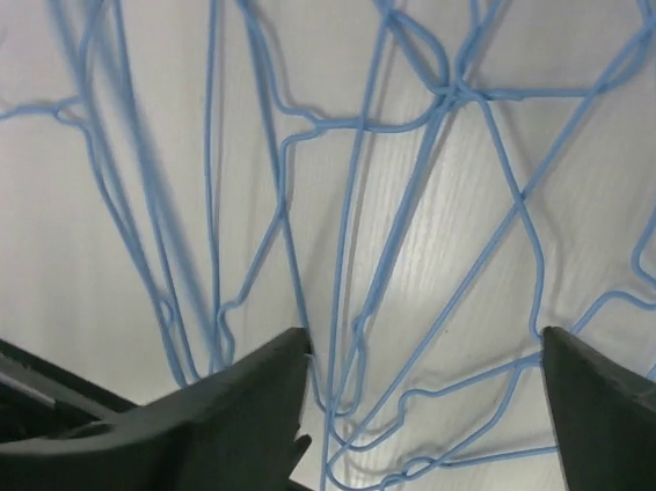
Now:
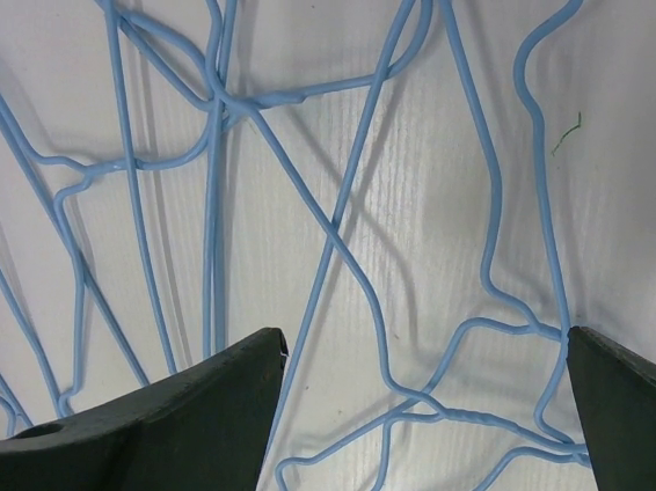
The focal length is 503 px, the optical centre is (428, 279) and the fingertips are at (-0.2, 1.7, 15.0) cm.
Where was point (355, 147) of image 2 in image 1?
[555, 142]
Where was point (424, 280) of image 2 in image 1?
[575, 257]
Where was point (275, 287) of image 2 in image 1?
[449, 243]
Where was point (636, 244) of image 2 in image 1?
out of view
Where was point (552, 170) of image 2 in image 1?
out of view
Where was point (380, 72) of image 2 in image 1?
[596, 88]
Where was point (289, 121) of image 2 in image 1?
[501, 114]
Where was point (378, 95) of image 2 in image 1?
[588, 105]
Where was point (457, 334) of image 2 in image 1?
[597, 302]
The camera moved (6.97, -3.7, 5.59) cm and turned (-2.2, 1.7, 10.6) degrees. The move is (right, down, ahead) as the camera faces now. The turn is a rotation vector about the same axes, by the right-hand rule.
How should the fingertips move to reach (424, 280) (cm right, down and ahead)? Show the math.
Match in image 1: (575, 257)
Lens distortion: small
With the camera's turn undone = (575, 257) rotated by (2.2, -1.7, -10.6) degrees = (551, 213)
Disparity in x = 551 - 424 = 127 px
Pixels from centre = 551 - 428 = 123 px
Depth = (focal length * move right - pixels from centre * move ahead) / disparity = (503 * 6.97 - 123 * 5.59) / 127 = (3505.91 - 687.57) / 127 = 2818.34 / 127 = 22.2 cm
Right of the camera = (x - centre x) * depth / focal length = (424 - 428) * 22.2 / 503 = -0.2 cm
Down from the camera = (y - centre y) * depth / focal length = (280 - 279) * 22.2 / 503 = 0.0 cm
From the fingertips = (right, down, depth) - fingertips = (-0.2, 0.0, 22.2) - (-0.2, 1.7, 15.0) = (0.0, -1.7, 7.2) cm
Would closing now pinch that exact spot? no
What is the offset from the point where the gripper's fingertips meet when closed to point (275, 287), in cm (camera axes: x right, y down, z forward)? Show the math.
Match in image 1: (449, 243)
Lens distortion: small
With the camera's turn undone = (449, 243) rotated by (2.2, -1.7, -10.6) degrees = (425, 222)
Disparity in x = 425 - 275 = 150 px
Pixels from centre = 425 - 428 = -3 px
Depth = (focal length * move right - pixels from centre * move ahead) / disparity = (503 * 6.97 - (-3) * 5.59) / 150 = (3505.91 - (-16.77)) / 150 = 3522.68 / 150 = 23.5 cm
Right of the camera = (x - centre x) * depth / focal length = (275 - 428) * 23.5 / 503 = -7.1 cm
Down from the camera = (y - centre y) * depth / focal length = (287 - 279) * 23.5 / 503 = 0.4 cm
From the fingertips = (right, down, depth) - fingertips = (-7.1, 0.4, 23.5) - (-0.2, 1.7, 15.0) = (-6.9, -1.3, 8.5) cm
Would closing now pinch that exact spot? no
